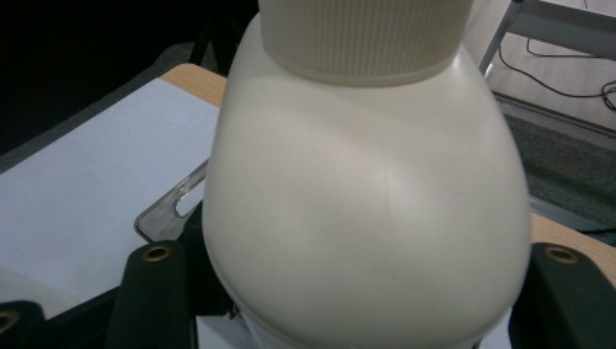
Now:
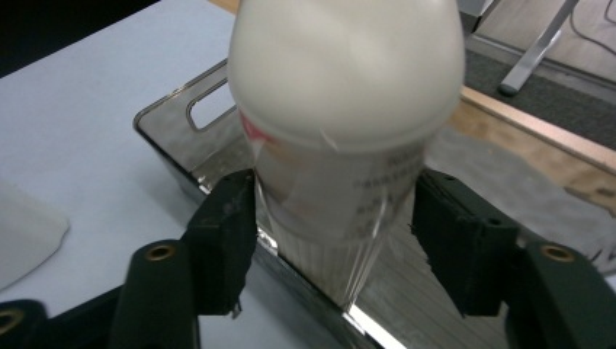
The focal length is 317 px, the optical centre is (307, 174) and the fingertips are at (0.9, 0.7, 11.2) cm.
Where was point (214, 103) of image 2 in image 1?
[193, 196]
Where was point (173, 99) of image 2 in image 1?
[163, 202]
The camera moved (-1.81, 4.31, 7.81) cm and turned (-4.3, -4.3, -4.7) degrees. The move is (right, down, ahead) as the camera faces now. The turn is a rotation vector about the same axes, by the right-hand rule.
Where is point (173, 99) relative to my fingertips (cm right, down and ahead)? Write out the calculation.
Same point in image 1: (163, 202)
Lens distortion: small
Corrected for the turn = (163, 202) rotated by (4.3, 4.3, 4.7) degrees = (190, 167)
Parallax in y = 167 - 99 = 68 px
Pixels from centre = 167 - 174 = -7 px
Depth = (focal length * move down - pixels from centre * move ahead) / parallax = (317 * 4.31 - (-7) * 7.81) / 68 = (1366.27 - (-54.67)) / 68 = 1420.94 / 68 = 20.9 cm
Right of the camera = (x - centre x) * depth / focal length = (173 - 307) * 20.9 / 317 = -8.8 cm
Down from the camera = (y - centre y) * depth / focal length = (99 - 174) * 20.9 / 317 = -4.9 cm
Offset = (right, down, depth) - fingertips = (-8.8, -4.9, 20.9) - (0.9, 0.7, 11.2) = (-9.7, -5.6, 9.7) cm
Between the fingers? no
